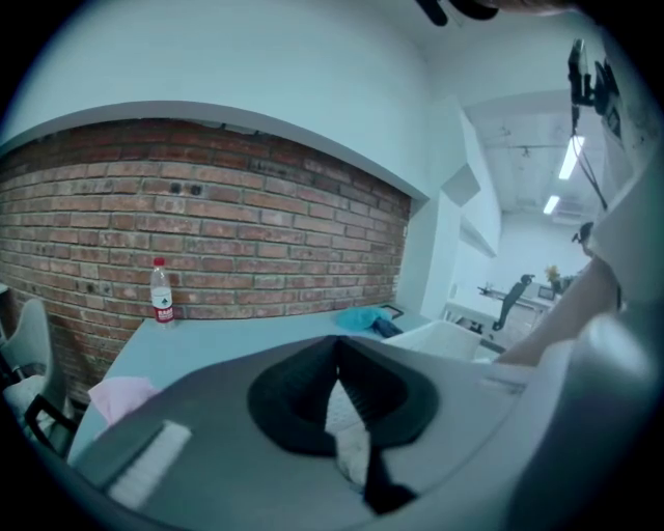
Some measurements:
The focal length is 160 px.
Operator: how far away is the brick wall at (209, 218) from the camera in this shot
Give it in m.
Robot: 0.420
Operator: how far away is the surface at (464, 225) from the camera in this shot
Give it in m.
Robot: 1.394
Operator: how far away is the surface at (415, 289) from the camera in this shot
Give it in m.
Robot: 0.878
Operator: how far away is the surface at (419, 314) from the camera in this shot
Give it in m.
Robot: 0.791
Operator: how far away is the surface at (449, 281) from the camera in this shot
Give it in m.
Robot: 0.999
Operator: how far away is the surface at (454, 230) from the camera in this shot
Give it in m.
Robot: 0.934
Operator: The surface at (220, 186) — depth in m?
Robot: 0.420
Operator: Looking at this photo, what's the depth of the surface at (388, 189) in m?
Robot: 0.803
